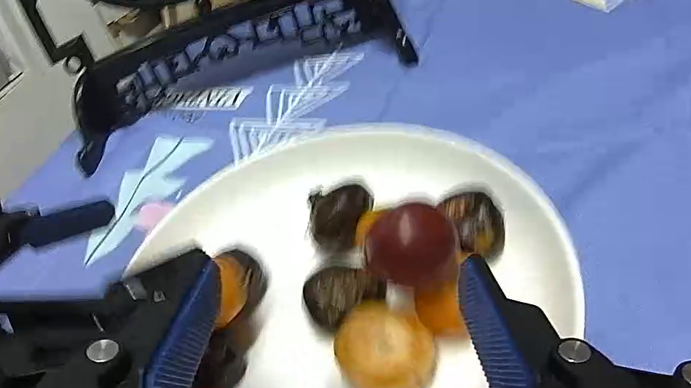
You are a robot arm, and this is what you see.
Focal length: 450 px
To fit around the dark red fruit at (409, 248), the fingers should spread 3.9 centimeters.
